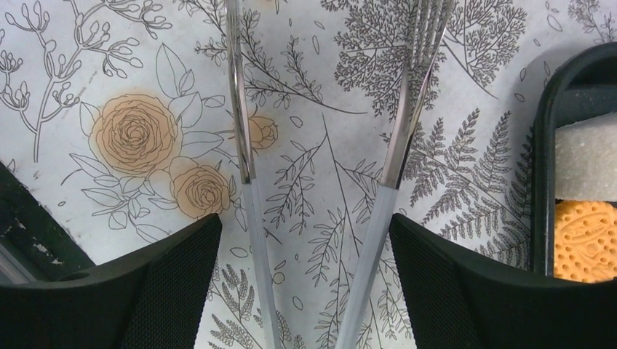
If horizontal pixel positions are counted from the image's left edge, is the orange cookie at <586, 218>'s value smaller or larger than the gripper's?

larger

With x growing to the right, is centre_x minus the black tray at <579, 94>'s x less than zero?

yes

